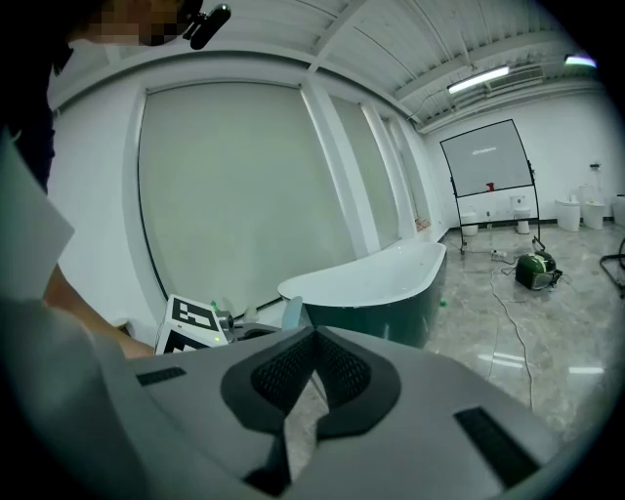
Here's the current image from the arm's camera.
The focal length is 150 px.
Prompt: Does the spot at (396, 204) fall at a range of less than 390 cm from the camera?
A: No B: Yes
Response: B: Yes

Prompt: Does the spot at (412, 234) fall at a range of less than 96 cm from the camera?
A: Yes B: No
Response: B: No

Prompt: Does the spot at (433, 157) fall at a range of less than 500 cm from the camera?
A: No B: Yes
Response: B: Yes

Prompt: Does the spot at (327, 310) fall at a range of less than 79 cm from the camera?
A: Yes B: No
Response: A: Yes

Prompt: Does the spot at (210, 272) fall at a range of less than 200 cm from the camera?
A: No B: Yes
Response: B: Yes

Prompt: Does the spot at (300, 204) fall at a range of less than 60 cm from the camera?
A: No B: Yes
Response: A: No

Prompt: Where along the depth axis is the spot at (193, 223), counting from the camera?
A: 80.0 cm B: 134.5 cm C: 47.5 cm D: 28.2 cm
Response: A: 80.0 cm

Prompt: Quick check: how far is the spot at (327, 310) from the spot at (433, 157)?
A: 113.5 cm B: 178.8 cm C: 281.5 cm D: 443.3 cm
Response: D: 443.3 cm

